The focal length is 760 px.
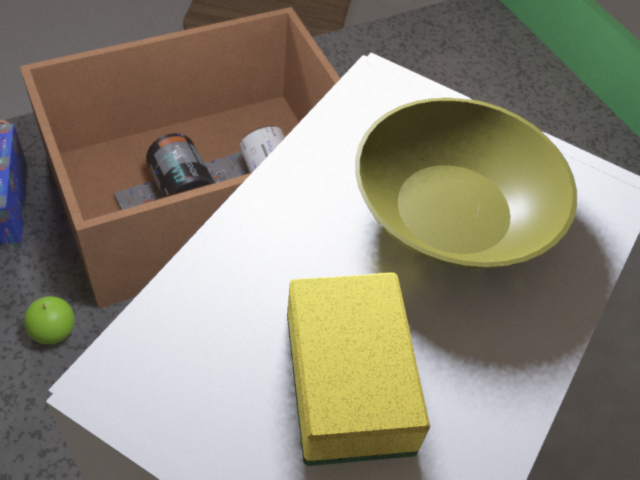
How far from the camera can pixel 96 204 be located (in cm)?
110.8

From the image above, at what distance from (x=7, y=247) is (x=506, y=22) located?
979 mm

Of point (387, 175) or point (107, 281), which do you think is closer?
point (387, 175)

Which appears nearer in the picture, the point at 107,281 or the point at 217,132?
the point at 107,281

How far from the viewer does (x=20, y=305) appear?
39.44 inches

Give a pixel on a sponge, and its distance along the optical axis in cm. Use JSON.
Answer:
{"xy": [354, 370], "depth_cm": 36.5}

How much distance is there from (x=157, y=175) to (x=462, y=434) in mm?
760

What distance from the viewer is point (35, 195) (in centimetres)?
111.3

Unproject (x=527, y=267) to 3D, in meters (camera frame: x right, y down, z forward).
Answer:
(0.123, 0.016, 0.453)

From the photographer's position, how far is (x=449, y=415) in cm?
39.1

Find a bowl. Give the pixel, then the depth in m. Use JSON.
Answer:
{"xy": [465, 183], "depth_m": 0.483}

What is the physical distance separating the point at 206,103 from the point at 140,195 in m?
0.201

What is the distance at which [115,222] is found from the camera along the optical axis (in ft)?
2.921

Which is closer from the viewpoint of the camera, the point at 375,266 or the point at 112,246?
the point at 375,266

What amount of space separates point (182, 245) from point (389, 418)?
2.189 ft

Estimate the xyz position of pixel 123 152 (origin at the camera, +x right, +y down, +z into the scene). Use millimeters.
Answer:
(-302, -134, 1173)

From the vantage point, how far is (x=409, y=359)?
1.216 ft

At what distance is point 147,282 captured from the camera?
100.9cm

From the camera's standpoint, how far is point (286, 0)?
2.223 metres
